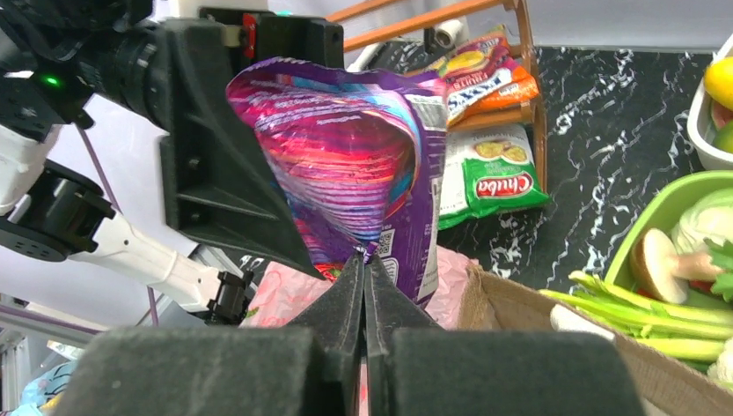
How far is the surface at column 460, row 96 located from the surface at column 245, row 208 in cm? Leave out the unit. 39.7
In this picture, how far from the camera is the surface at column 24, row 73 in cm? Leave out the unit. 21.5
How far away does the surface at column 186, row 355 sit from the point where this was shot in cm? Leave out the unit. 3.2
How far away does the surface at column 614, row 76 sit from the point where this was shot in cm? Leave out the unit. 63.5
